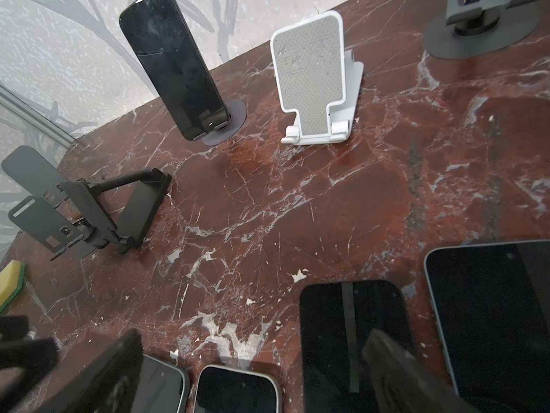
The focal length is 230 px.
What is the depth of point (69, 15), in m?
0.458
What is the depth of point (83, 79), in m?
0.572
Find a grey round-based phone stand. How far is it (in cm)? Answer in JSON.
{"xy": [235, 105], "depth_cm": 36.6}
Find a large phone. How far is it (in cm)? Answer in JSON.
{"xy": [153, 23], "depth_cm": 25.8}
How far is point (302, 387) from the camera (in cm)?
16.4
